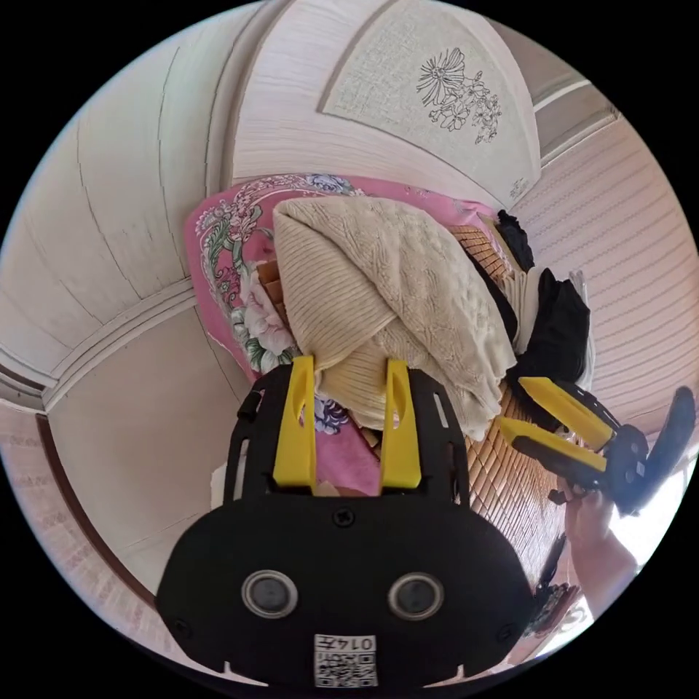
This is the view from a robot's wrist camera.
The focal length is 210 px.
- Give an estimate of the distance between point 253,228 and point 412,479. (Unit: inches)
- Just about 12.4 in.
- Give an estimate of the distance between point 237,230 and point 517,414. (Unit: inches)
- Just about 25.0 in.
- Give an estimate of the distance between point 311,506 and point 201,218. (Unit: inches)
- Just about 15.3 in.
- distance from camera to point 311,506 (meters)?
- Close to 0.047 m.
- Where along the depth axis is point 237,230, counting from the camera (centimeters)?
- The camera is 23.1 cm from point 237,230.
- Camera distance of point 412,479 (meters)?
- I'd estimate 0.060 m.
